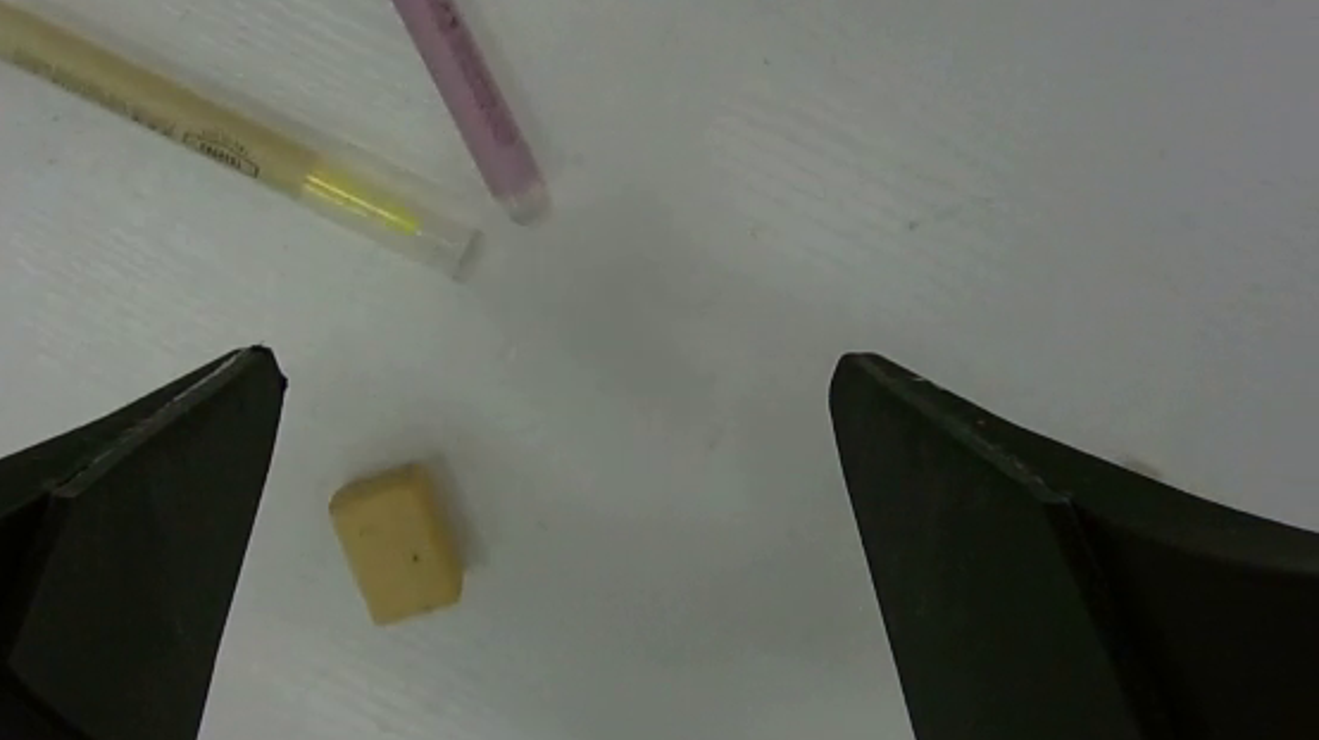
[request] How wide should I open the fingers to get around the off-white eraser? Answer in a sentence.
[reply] The off-white eraser has a width of 1.0 inches.
